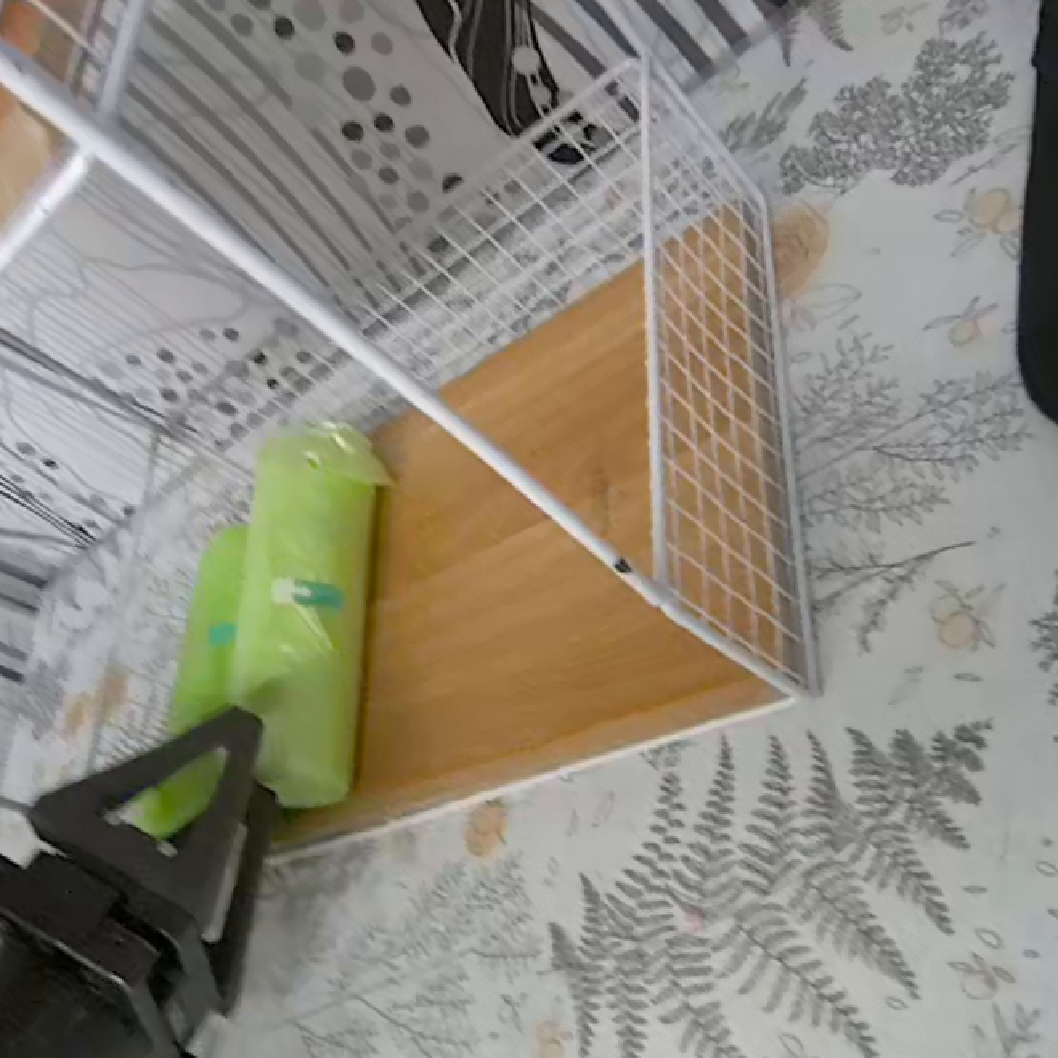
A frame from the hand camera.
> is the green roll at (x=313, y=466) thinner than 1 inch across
no
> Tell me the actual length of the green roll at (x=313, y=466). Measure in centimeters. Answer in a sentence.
Physically, the green roll at (x=313, y=466) is about 16.3 centimeters in length.
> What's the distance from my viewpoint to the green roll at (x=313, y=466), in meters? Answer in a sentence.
The camera sees the green roll at (x=313, y=466) at a depth of 0.484 meters.
